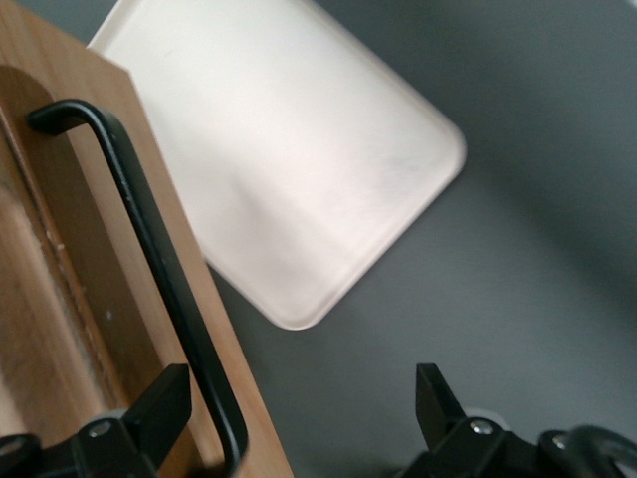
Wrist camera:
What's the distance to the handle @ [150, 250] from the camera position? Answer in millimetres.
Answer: 156
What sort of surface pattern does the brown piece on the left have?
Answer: It has a wood-grain look.
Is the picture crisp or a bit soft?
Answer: It looks a bit soft, without much crisp detail.
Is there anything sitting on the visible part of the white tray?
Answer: No, the part of it in view looks empty.
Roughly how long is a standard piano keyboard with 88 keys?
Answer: It is roughly 1.2 metres long.
